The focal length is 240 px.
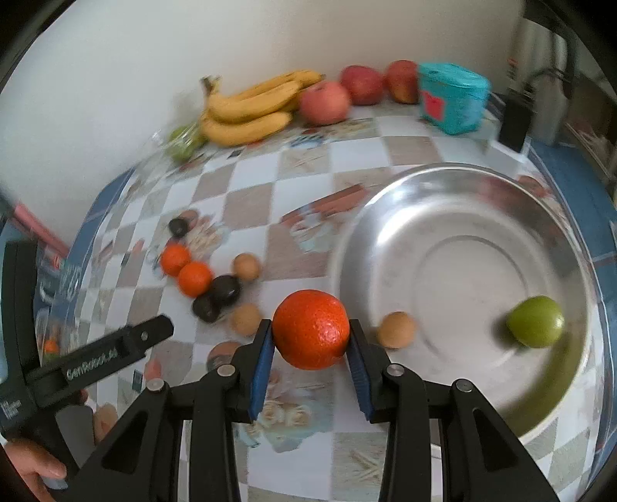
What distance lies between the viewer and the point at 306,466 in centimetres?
12.8

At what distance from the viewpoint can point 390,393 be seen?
70mm

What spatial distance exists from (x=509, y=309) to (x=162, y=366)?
328mm

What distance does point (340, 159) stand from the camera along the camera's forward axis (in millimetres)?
256

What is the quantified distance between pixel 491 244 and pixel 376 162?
15.0 centimetres

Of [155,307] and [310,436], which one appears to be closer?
[310,436]

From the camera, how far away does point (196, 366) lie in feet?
0.617

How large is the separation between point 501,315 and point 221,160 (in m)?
0.398

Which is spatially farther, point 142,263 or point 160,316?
point 142,263

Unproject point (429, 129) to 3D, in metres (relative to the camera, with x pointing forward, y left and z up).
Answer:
(0.250, -0.165, 0.183)

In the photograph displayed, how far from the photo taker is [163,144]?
426 mm

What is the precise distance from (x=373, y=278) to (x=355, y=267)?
19 millimetres

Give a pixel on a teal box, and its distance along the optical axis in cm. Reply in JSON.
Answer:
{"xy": [453, 97], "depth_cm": 18.7}

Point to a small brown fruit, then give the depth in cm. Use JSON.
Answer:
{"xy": [396, 329], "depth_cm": 14.3}

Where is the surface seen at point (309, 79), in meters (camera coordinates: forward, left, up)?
(0.289, -0.003, 0.293)

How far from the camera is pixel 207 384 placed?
68 mm

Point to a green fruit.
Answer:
(535, 321)

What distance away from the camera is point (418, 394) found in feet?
0.205

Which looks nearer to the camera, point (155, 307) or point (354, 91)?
point (155, 307)

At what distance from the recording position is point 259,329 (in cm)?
10.8
